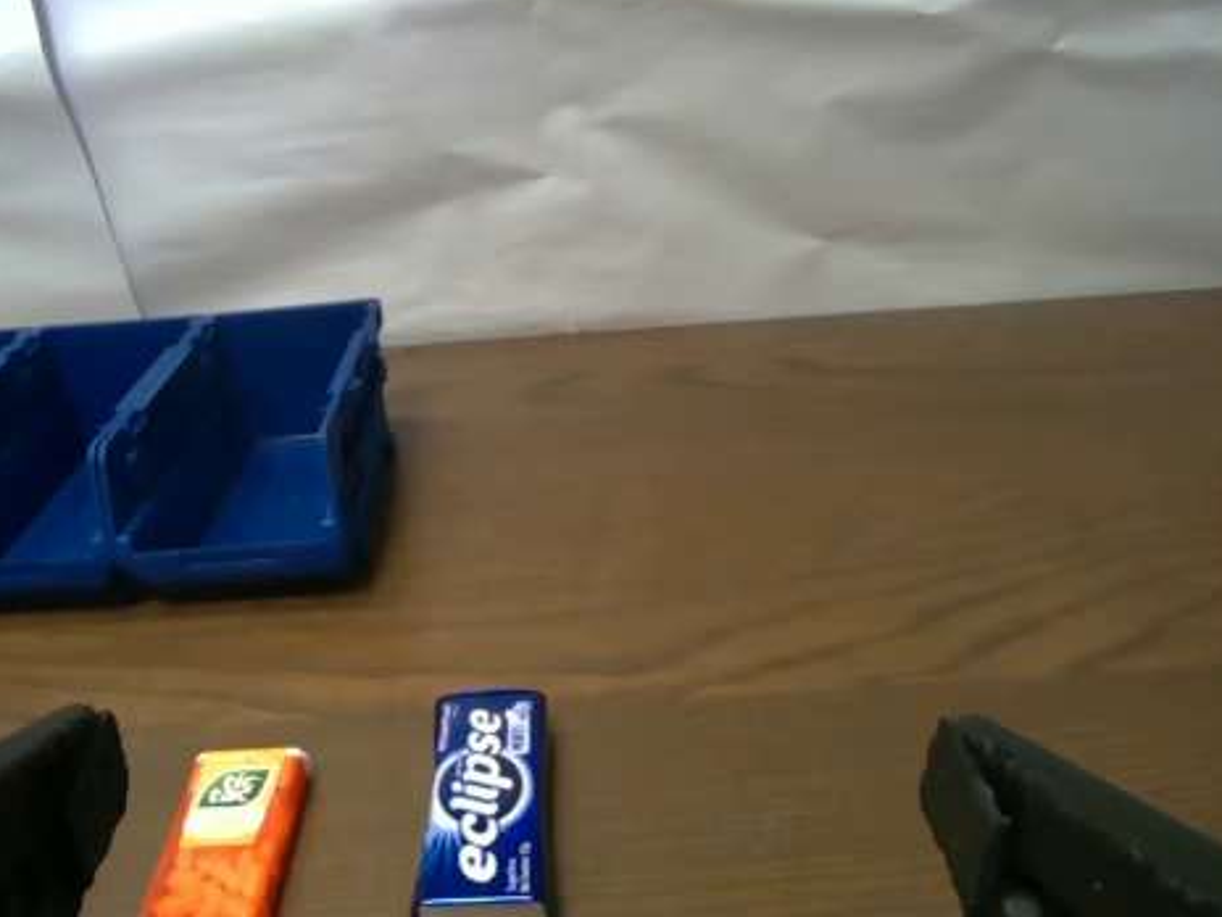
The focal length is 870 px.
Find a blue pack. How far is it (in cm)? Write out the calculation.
Position in the image: (488, 823)
Edge pixels: (430, 803), (546, 803)
Size in the image = 546 − 430 = 116 px
Actual size ≈ 3.6 cm
Distance from the camera = focal length × actual size / size in the image = 870 × 3.6 / 116 = 27.0 cm
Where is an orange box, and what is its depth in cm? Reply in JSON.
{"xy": [217, 878], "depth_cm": 25.2}
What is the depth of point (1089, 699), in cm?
30.5
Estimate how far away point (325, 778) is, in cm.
30.1
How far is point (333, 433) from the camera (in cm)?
36.3
